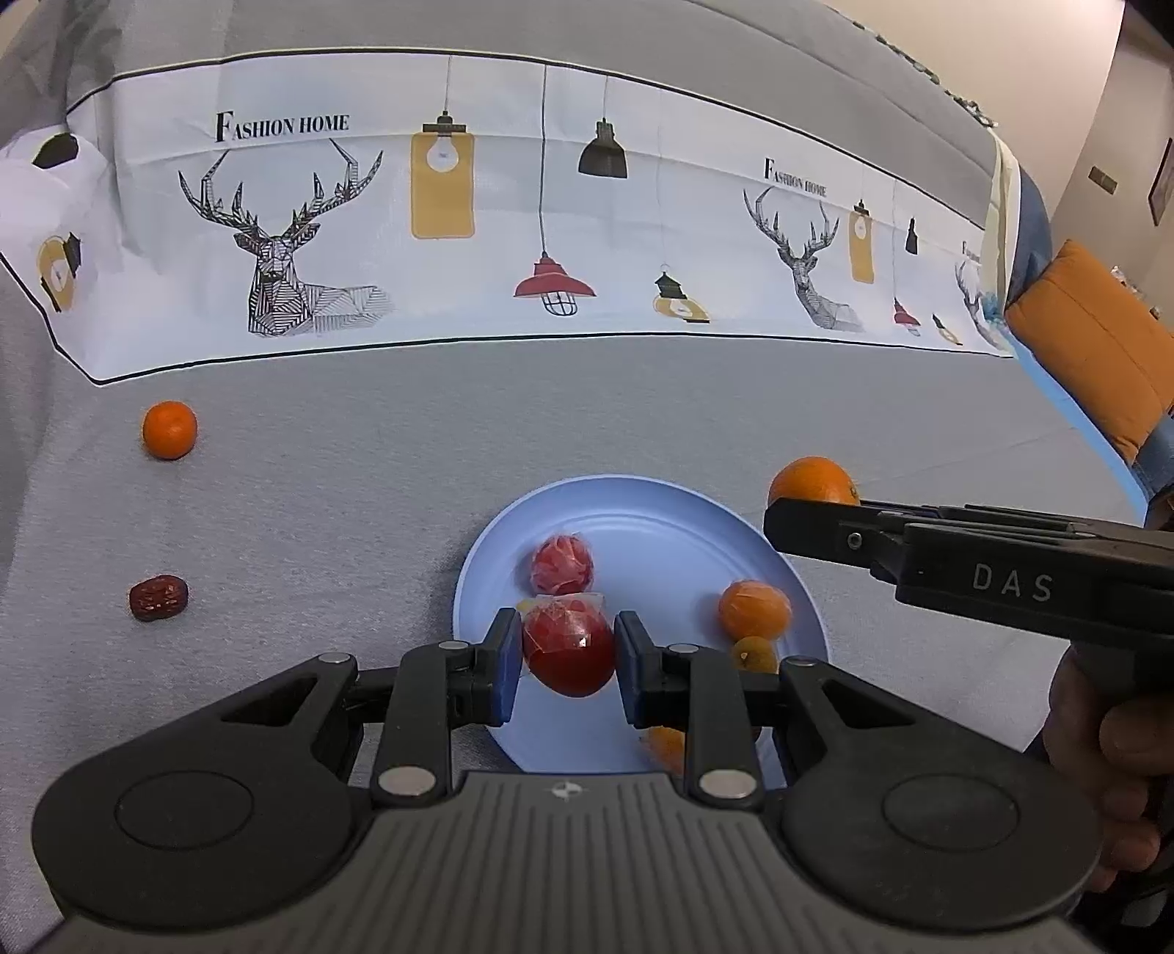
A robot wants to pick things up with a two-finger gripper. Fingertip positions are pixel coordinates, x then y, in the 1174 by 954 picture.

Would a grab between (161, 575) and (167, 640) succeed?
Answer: Yes

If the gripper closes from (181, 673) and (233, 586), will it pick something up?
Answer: No

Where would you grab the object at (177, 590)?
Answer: [[112, 616], [221, 596]]

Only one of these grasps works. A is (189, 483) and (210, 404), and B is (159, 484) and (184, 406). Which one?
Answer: B

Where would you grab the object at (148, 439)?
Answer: [[136, 460], [212, 425]]

